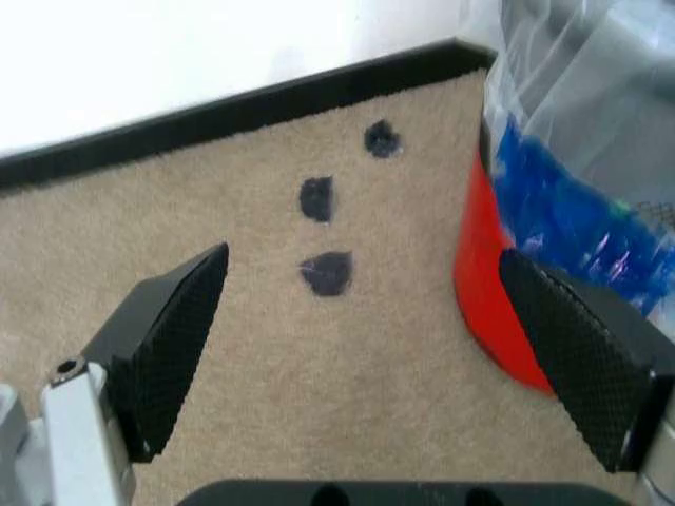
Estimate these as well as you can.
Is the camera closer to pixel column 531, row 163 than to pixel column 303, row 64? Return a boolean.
True
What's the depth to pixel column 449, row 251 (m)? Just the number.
0.41
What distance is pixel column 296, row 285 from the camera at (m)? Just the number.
0.41
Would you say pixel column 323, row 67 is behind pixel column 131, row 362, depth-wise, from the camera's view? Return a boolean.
True
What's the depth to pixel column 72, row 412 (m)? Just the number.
0.06
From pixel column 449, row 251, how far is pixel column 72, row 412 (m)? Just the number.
0.39
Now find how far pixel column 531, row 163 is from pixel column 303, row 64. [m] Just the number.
0.39
